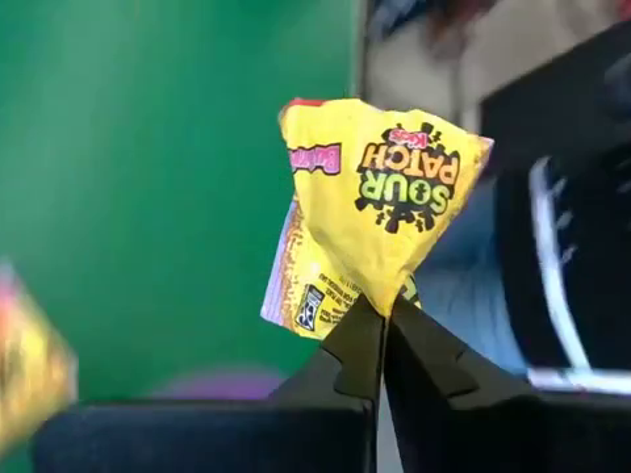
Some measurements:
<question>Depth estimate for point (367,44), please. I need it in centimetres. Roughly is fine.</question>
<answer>57</answer>
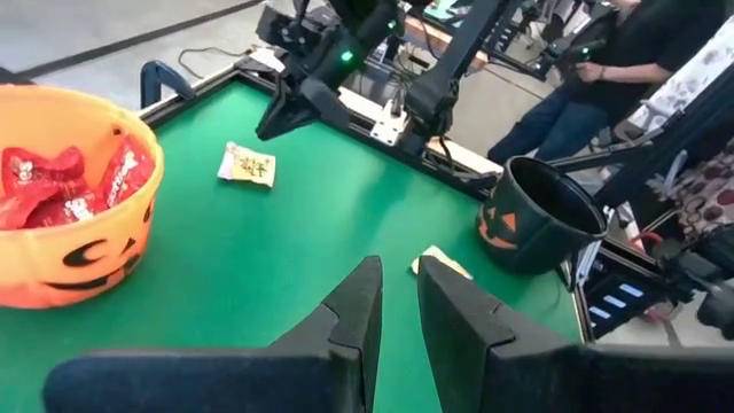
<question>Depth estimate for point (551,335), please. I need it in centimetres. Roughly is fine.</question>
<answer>6</answer>
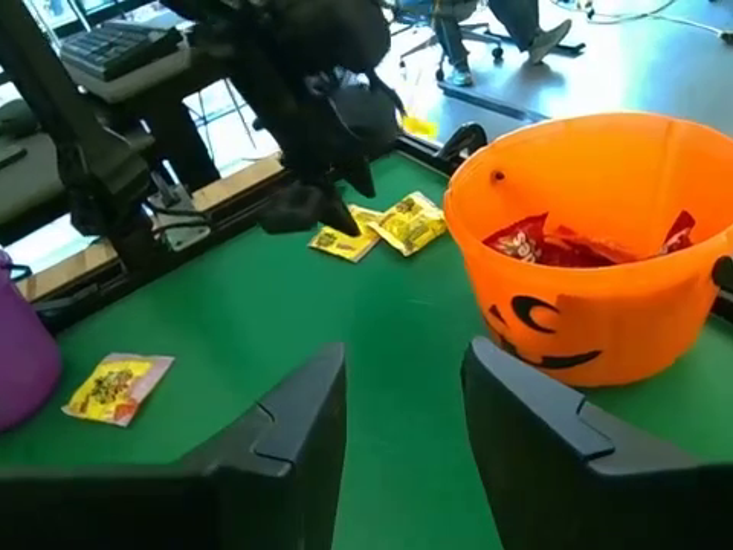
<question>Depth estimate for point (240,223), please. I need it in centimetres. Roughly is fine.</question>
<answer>64</answer>
